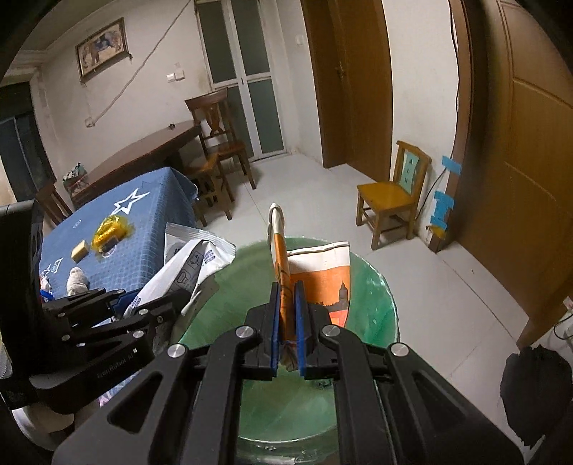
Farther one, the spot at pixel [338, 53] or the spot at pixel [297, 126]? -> the spot at pixel [297, 126]
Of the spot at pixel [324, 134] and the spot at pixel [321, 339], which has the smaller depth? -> the spot at pixel [321, 339]
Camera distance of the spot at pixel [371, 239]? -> 123 centimeters
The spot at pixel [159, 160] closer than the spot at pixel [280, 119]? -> yes
